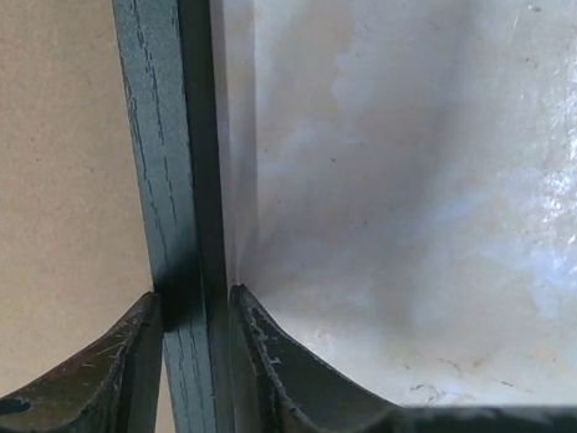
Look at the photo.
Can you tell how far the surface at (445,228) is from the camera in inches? 5.0
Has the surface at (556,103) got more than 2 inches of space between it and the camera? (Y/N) Y
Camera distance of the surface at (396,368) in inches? 5.9
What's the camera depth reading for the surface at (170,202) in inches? 5.3
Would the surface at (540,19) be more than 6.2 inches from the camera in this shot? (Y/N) N
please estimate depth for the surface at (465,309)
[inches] 5.3
